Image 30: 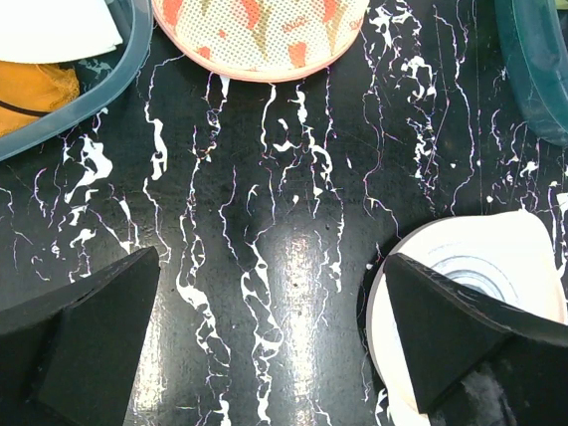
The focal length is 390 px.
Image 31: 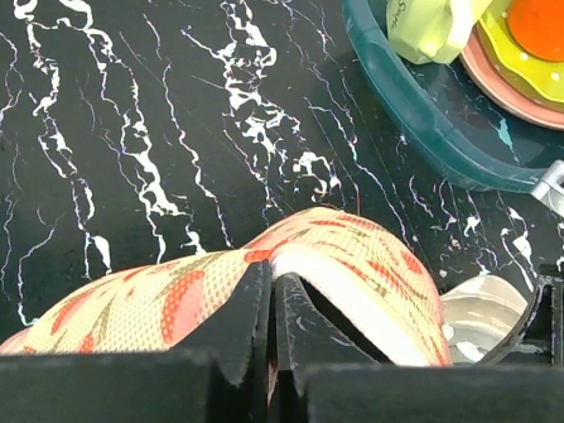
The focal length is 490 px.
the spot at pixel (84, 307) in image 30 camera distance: 9.0 cm.
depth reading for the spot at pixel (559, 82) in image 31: 45.8 cm.
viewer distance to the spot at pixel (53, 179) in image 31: 39.1 cm.
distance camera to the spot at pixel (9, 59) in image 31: 42.2 cm.
